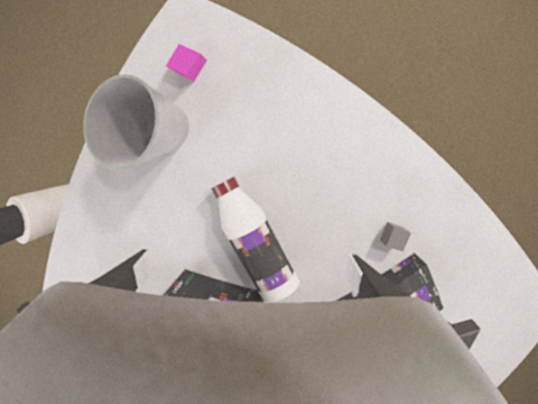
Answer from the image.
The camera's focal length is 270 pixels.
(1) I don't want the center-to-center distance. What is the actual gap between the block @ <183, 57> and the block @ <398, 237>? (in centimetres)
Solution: 29
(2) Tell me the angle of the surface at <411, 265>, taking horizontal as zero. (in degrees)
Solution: 90
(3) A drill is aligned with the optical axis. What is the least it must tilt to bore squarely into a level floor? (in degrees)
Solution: 12
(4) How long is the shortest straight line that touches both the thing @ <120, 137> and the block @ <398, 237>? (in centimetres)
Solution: 26
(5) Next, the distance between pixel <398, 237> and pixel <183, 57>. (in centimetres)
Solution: 32
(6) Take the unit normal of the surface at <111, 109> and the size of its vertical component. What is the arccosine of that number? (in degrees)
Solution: 83
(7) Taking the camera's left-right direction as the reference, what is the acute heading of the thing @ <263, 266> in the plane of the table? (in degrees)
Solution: 63
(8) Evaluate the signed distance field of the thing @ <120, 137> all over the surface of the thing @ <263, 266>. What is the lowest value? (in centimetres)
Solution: 6
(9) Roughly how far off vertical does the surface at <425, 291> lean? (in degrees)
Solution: 90
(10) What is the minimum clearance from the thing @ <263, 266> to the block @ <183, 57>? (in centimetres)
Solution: 13
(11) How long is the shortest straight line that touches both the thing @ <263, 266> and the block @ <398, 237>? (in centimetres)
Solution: 11
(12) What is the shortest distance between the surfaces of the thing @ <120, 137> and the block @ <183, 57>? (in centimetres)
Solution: 3
